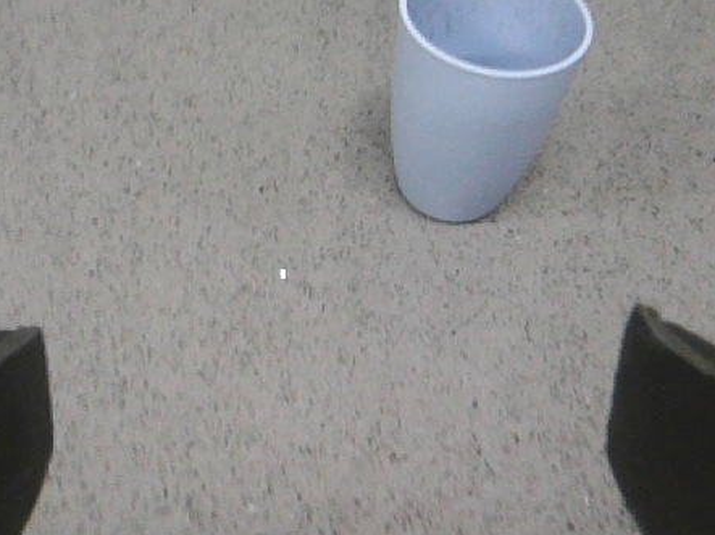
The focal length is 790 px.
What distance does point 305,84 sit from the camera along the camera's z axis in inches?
17.33

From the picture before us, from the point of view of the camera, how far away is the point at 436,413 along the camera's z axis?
0.33 meters

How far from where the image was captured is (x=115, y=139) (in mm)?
403

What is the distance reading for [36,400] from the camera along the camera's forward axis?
100mm

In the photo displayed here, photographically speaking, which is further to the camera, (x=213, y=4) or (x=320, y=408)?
(x=213, y=4)

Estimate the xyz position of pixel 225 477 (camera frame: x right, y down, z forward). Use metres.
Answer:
(-0.050, 0.079, 0.306)

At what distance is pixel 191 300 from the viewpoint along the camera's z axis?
35.0 cm

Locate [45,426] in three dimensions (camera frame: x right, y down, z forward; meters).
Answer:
(-0.040, 0.020, 0.102)

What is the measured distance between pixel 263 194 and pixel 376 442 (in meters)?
0.14

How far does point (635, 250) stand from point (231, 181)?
0.20 meters

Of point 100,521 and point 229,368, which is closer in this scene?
point 100,521

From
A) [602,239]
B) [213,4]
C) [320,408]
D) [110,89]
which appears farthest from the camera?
[213,4]

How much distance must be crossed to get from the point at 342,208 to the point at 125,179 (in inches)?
4.30

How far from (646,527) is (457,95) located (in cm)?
22.9

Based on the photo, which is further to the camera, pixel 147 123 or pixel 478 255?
pixel 147 123

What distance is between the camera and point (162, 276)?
35.6cm

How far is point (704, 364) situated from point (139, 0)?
45.2 cm

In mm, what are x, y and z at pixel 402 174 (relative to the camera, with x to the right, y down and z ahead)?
(22, -45, 380)

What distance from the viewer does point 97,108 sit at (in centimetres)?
41.4

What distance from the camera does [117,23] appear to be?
0.46m

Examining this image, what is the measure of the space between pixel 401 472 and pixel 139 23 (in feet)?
1.00

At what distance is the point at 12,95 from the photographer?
16.29 inches

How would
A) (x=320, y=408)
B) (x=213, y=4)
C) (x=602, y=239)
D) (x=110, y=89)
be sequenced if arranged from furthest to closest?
(x=213, y=4), (x=110, y=89), (x=602, y=239), (x=320, y=408)
